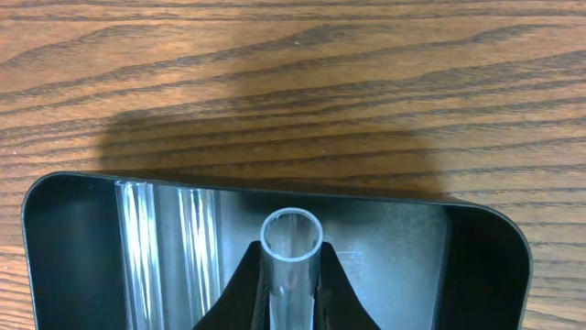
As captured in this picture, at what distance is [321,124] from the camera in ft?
0.450

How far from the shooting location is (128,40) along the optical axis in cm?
14.5

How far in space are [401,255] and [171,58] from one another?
145 millimetres

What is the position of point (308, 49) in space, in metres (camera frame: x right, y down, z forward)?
(0.007, -0.053, 0.134)

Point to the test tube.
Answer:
[292, 274]

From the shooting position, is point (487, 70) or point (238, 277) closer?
point (238, 277)

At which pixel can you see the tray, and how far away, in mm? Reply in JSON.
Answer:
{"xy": [55, 239], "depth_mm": 127}

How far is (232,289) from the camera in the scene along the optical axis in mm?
72

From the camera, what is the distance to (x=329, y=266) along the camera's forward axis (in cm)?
8.0

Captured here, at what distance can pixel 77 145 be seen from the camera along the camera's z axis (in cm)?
15.8

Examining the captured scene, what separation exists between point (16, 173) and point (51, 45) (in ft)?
0.246

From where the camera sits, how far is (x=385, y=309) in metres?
0.150

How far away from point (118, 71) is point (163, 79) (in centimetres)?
2.5

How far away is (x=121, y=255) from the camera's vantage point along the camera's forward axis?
0.521 feet

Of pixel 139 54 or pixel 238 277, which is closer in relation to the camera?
pixel 238 277

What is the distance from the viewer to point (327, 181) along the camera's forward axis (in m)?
0.141

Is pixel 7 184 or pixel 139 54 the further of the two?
pixel 7 184

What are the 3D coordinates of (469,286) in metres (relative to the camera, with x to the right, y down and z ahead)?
(0.074, 0.049, 0.124)

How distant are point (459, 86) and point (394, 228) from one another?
0.071 m
